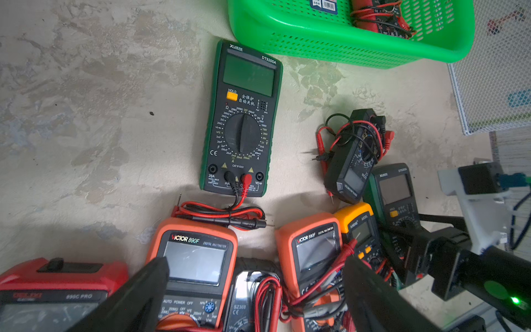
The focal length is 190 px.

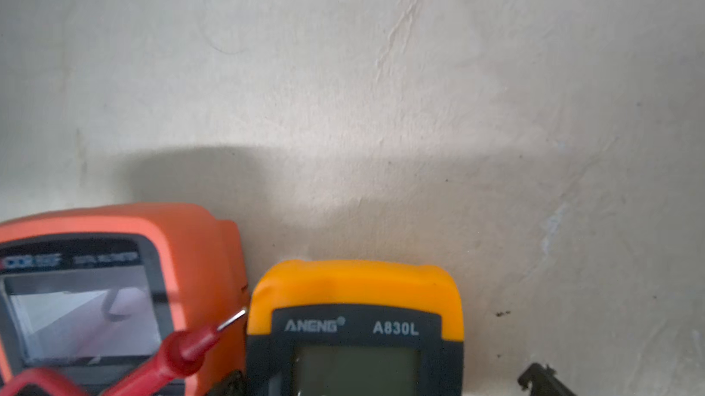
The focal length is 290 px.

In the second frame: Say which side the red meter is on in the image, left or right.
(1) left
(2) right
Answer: 1
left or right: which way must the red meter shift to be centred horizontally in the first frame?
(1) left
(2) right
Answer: 2
